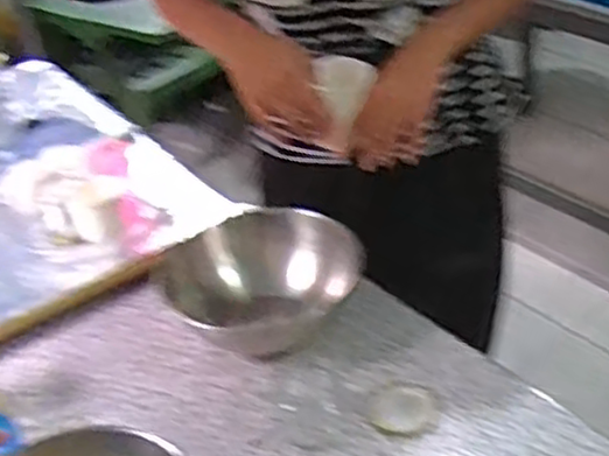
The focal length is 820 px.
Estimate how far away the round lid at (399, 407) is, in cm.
89.5
